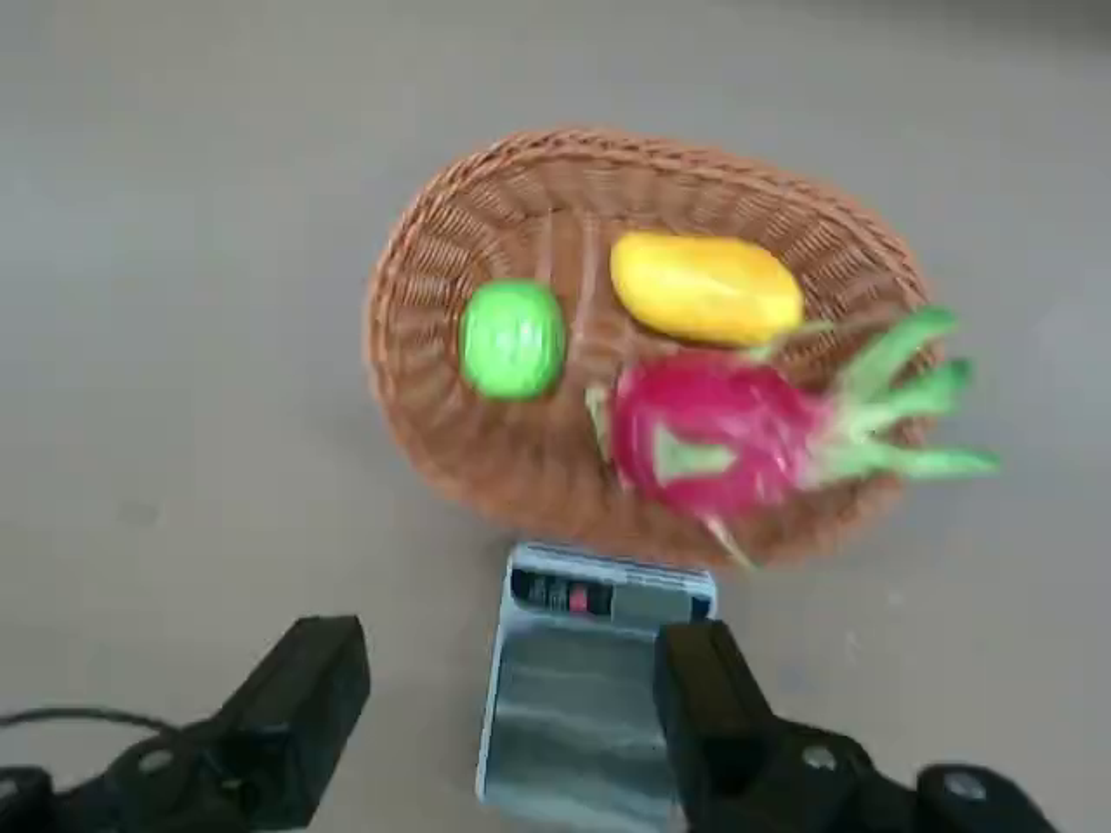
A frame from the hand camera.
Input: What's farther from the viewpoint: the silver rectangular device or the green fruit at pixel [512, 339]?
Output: The silver rectangular device.
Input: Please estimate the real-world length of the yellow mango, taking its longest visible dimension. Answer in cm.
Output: 11.2 cm.
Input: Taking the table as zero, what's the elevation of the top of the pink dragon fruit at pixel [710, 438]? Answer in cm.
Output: 13.4 cm.
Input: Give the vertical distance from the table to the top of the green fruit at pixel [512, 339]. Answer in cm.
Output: 7.8 cm.
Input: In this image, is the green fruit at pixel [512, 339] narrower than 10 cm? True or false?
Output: True.
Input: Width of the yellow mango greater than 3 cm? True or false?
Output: True.
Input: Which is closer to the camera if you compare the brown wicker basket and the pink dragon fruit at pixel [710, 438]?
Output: The pink dragon fruit.
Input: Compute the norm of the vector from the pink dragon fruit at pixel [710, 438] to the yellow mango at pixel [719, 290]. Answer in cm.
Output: 9.7 cm.
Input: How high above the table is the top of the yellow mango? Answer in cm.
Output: 7.1 cm.
